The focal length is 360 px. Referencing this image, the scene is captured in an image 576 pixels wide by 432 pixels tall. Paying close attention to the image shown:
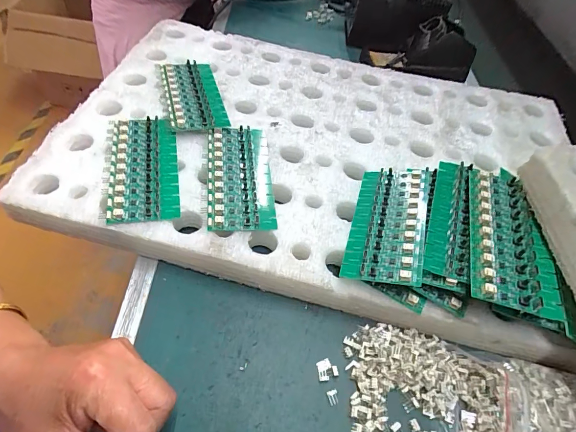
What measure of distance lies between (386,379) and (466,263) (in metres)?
0.110

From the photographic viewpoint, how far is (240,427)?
0.828 ft

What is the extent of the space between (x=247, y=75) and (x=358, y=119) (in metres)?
0.156

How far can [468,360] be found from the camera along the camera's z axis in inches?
11.77

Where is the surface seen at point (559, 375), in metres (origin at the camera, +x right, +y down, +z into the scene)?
(0.209, 0.124, 0.285)

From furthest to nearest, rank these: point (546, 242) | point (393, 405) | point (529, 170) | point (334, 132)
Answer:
point (334, 132), point (529, 170), point (546, 242), point (393, 405)

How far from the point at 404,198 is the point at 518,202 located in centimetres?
9.3

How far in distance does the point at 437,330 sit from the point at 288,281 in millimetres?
133

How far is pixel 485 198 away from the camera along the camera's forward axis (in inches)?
12.89

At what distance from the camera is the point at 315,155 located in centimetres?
39.8

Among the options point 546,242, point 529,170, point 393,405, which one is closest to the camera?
point 393,405

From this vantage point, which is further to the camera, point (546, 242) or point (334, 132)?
point (334, 132)

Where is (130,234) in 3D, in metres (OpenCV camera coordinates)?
(-0.136, 0.016, 0.304)

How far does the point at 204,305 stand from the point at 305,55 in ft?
1.259

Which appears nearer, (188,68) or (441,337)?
(441,337)

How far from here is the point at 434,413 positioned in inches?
10.80

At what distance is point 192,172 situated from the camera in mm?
358

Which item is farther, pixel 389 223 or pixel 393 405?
pixel 389 223

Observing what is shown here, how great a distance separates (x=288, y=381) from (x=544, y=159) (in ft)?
0.924

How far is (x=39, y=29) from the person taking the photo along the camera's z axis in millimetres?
1299

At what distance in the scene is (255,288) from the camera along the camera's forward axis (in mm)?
322

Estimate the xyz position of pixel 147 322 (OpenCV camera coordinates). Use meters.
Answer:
(-0.117, 0.089, 0.290)

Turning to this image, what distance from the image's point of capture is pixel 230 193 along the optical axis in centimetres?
34.0
